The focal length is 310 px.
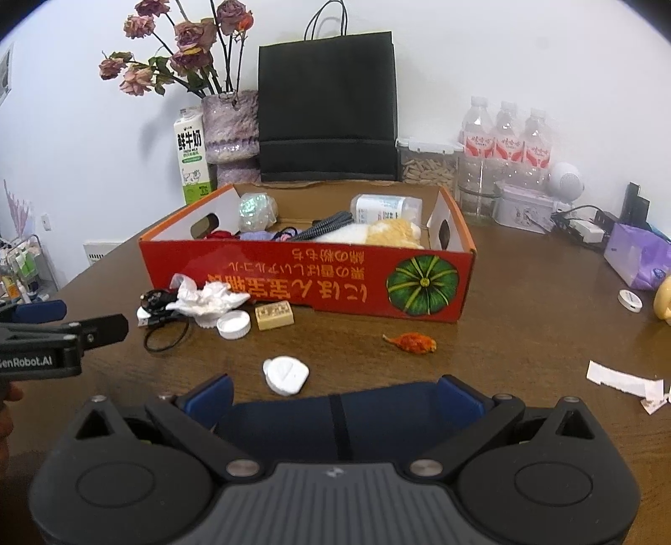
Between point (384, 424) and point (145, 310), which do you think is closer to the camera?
point (384, 424)

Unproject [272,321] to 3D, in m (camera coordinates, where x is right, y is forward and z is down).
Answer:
(-0.056, 0.266, 0.017)

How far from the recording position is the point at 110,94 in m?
0.620

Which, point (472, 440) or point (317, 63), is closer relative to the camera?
point (472, 440)

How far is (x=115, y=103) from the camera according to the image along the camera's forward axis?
0.635 m

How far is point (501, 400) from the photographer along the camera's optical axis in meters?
0.085

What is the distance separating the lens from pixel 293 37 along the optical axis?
1.573 feet

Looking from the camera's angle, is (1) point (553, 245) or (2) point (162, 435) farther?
(1) point (553, 245)

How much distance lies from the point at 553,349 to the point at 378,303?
17.1cm

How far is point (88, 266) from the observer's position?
106.9cm

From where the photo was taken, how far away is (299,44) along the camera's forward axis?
0.415 meters

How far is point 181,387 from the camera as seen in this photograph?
0.214 m

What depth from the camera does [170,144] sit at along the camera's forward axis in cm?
68.8

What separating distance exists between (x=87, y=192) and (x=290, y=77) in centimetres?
95.7

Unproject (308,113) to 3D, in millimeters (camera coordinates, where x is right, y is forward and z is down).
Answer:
(-51, 485, -340)

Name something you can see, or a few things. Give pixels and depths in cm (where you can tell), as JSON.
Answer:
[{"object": "purple pack", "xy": [638, 256]}, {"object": "crumpled tissue", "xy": [210, 298], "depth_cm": 26.0}, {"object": "orange scrap", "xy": [413, 343], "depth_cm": 23.7}, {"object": "white cap", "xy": [234, 326], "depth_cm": 26.3}, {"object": "tan block", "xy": [275, 315], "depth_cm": 26.8}, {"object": "orange-red cardboard box", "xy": [294, 273], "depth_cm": 26.6}]

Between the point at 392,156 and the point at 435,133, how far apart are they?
0.485 ft

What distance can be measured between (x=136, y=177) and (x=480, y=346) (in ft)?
3.314
